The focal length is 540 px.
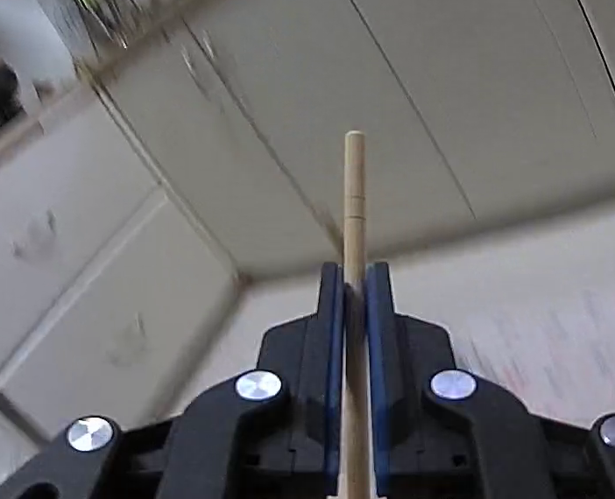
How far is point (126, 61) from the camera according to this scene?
1.230m

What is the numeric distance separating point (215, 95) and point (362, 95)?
0.355 meters

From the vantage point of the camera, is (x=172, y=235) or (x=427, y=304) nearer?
(x=427, y=304)

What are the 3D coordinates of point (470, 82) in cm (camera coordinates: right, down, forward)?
(30.1, -30.3, 92.6)

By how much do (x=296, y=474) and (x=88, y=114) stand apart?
139.7cm

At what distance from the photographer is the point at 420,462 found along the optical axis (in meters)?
0.072

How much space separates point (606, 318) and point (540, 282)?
712 millimetres

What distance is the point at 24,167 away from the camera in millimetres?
1136

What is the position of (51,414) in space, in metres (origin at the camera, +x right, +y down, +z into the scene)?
(-0.579, 0.394, 1.089)

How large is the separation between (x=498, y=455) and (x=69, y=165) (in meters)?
1.343

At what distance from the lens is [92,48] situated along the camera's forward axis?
1.754 metres

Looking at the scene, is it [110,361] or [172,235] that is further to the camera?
[172,235]

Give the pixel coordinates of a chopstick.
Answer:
(355,212)

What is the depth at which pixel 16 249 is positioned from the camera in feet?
3.607

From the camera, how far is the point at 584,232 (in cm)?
98.6

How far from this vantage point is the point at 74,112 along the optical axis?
126.4cm

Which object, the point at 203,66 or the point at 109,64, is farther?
the point at 109,64

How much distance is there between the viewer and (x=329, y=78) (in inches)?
40.91

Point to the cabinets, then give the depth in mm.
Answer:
(353,54), 983 mm
